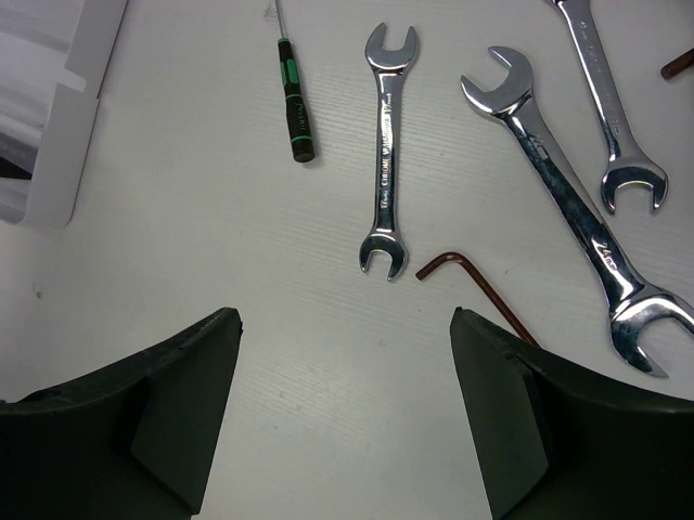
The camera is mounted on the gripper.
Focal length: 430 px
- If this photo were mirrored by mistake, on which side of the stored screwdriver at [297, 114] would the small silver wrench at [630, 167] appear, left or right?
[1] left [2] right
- 1
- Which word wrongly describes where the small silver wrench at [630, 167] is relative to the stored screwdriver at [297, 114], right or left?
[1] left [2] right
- 1
